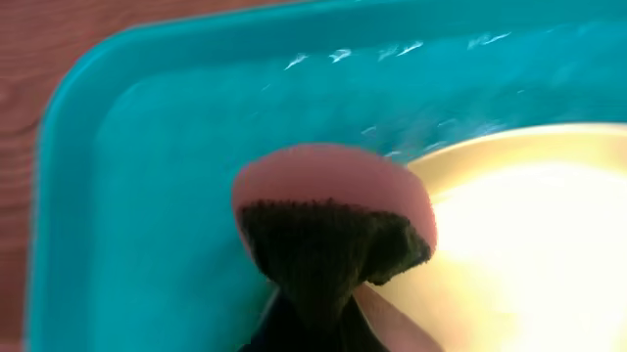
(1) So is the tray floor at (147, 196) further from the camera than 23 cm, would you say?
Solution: no
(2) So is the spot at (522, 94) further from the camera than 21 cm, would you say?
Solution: no
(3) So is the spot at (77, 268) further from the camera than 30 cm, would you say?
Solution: no
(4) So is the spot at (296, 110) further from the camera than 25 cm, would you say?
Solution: no
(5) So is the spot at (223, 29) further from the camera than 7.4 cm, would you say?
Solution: yes
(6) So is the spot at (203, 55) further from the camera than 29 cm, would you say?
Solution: no
